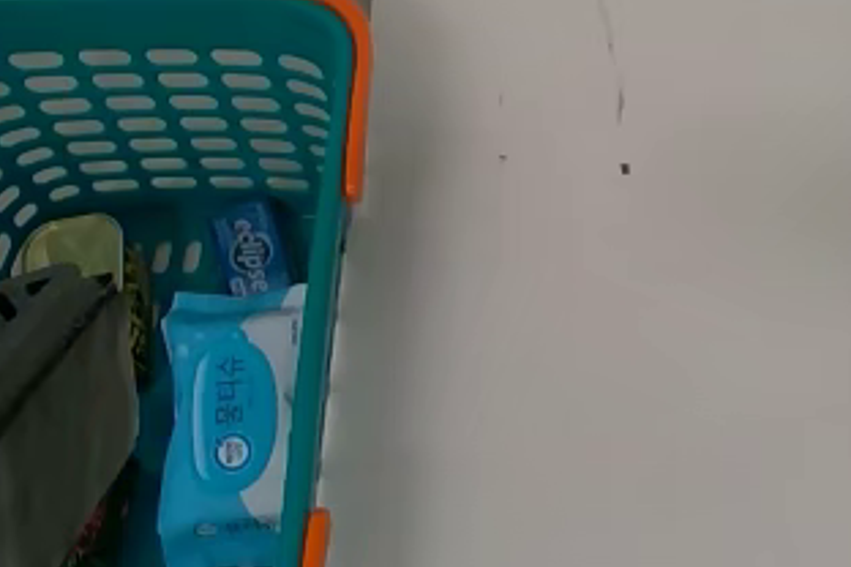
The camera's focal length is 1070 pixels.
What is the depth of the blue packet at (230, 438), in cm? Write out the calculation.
Real size: about 13.7 cm
Opposite edges: (229, 566), (233, 299)
Size in pixels = sqrt((233 - 229)^2 + (566 - 299)^2) = 267 px
Depth = focal length * real size / size in pixels = 1070 * 13.7 / 267 = 54.9 cm
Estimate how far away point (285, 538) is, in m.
0.36
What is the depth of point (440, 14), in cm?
54.2
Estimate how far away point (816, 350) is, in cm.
46.2
